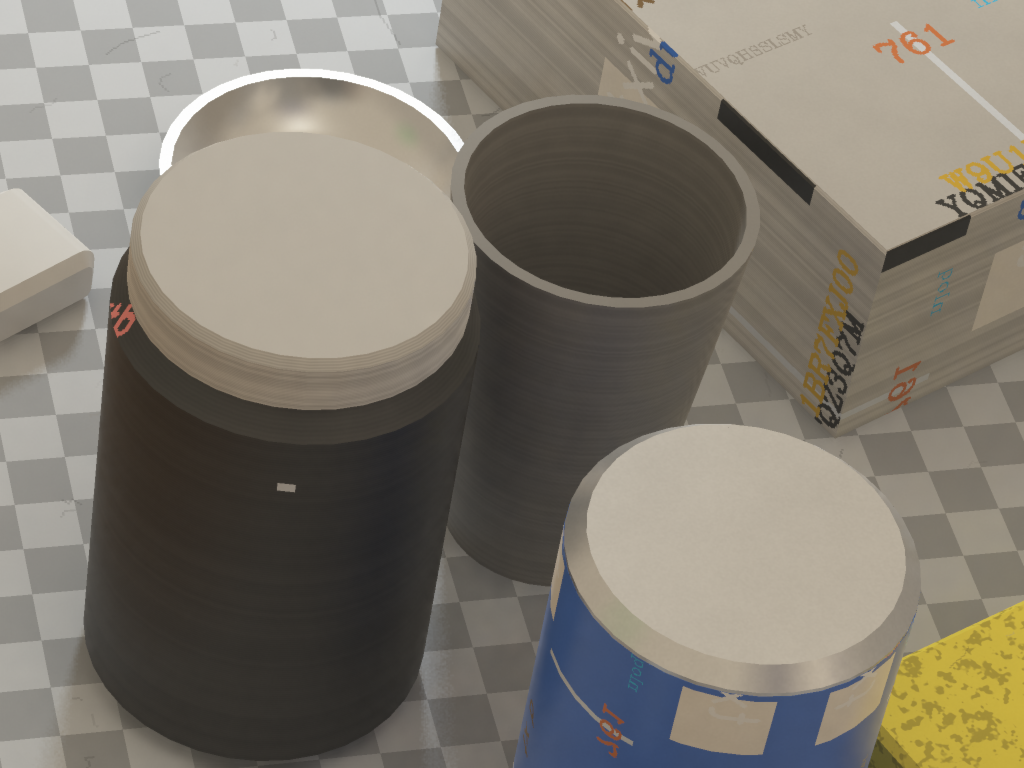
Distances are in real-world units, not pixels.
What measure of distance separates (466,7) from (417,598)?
0.234 m

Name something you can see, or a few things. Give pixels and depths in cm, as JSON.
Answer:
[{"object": "cup", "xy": [571, 350], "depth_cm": 84.0}]

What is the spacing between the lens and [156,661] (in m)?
0.837

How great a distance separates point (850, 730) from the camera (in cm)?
77.4

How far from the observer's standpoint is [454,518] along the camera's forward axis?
90.9 cm

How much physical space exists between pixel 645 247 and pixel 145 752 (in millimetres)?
167

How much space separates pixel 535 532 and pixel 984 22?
0.631 feet

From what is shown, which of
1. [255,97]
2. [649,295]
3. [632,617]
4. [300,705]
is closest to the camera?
[632,617]

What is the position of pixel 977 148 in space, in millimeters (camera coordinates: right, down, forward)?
(115, -58, 942)

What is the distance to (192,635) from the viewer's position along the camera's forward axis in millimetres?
825

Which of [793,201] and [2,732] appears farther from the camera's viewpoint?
[793,201]

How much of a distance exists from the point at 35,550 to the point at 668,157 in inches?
6.88

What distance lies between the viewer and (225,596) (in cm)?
81.3

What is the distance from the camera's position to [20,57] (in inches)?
40.02

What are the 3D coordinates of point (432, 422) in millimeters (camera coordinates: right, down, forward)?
(-17, 8, 794)

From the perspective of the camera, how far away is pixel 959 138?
3.095 feet

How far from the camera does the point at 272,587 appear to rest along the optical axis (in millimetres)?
810
